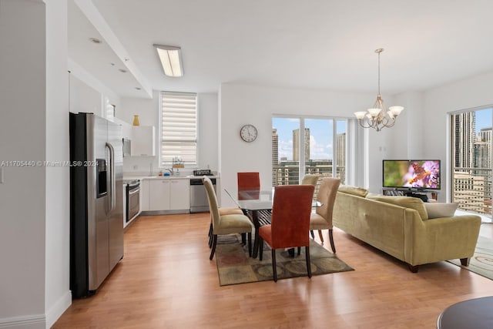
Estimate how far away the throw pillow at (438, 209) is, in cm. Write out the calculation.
Edge pixels: (425, 208), (457, 206)
Actual size ≈ 37.0 cm
Size in pixels = √((457 − 425)² + (208 − 206)²) = 32 px
Focal length ≈ 230 px
Depth = focal length × actual size / size in pixels = 230 × 37.0 / 32 = 265.9 cm
